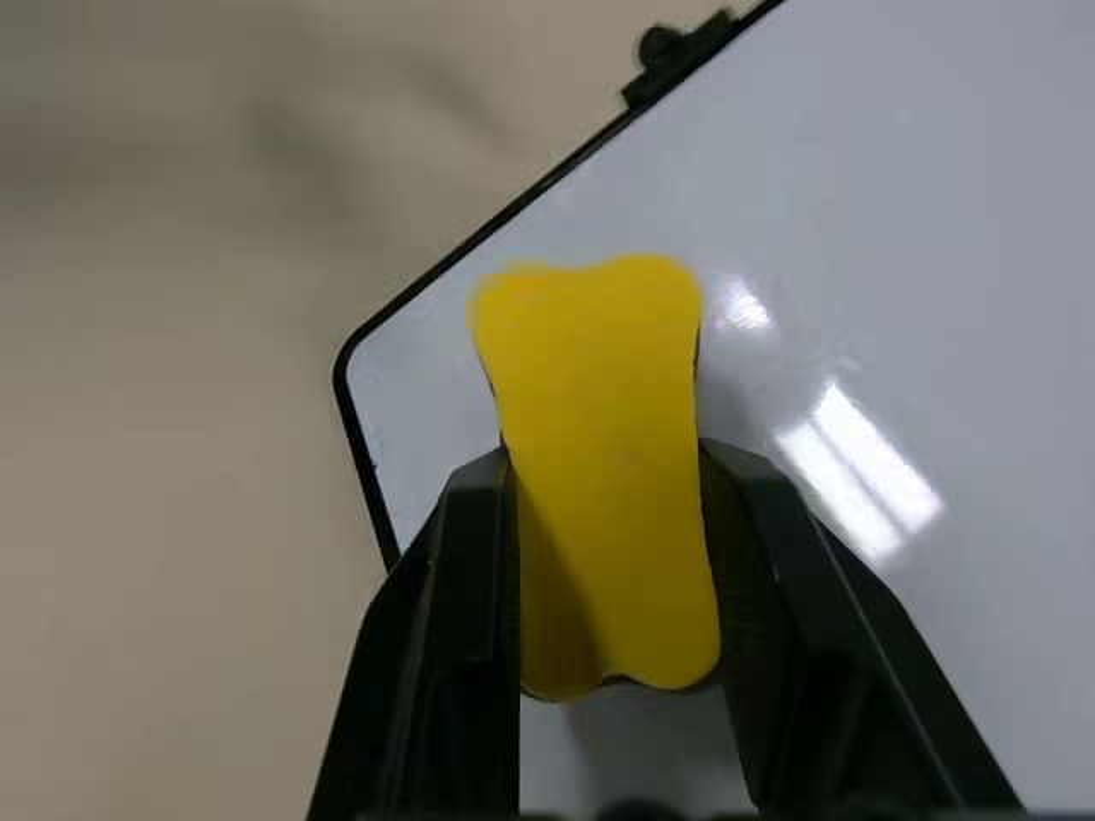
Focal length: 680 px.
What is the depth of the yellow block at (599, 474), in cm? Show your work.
Real size ≈ 5.6 cm
Endpoints: (581, 271), (618, 674)
Apparent size = √((618 − 581)² + (674 − 271)²) = 405 px
Depth = focal length × real size / apparent size = 680 × 5.6 / 405 = 9.4 cm
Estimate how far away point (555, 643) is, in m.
0.09
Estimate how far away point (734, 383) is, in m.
0.12
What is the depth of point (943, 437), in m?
0.10
